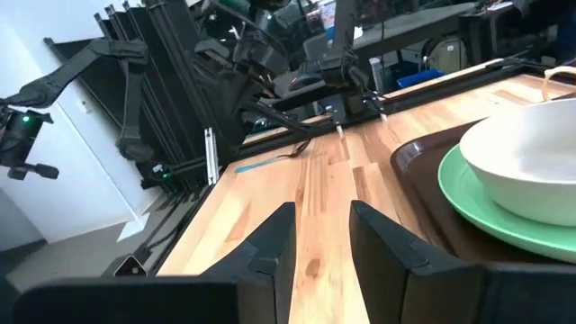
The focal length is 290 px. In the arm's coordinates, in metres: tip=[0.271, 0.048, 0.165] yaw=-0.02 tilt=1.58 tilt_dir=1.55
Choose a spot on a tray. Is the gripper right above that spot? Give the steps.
Tray: at (423, 194)
Going straight down, the gripper lands: below the picture
Gap right in the picture ≈ 0.109 m
Gap up in the picture ≈ 0.248 m
Picture right, in the arm's axes = (cos(yaw), sin(yaw)) = (cos(-0.02), sin(-0.02)) = (1.000, -0.020)
Picture up, in the arm's axes = (-sin(yaw), cos(yaw)) = (0.020, 1.000)
Move = gap right × picture right + gap up × picture up = 0.109 × (1.000, -0.020) + 0.248 × (0.020, 1.000) = (0.114, 0.246) m
Target = tip + move = (0.271, 0.048) + (0.114, 0.246) = (0.385, 0.294) m
Length of the move = √(0.114² + 0.246²) = 0.271 m
Lined up (within 0.02 m)? 0.271 ≥ 0.02, so no
